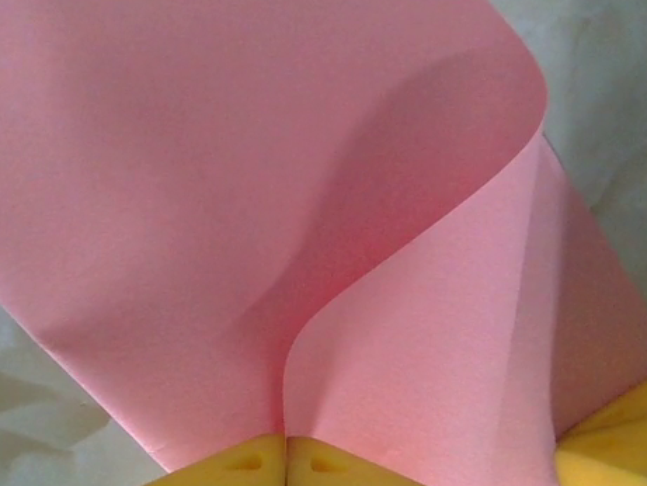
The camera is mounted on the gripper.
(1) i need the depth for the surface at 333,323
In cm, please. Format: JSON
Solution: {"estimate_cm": 10.4}
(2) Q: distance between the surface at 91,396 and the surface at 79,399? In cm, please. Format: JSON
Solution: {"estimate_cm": 0.2}
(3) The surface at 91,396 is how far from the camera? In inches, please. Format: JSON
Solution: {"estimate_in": 3.7}
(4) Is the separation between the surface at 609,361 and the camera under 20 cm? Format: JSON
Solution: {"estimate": true}
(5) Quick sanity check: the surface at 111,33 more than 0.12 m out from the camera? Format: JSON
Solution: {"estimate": false}
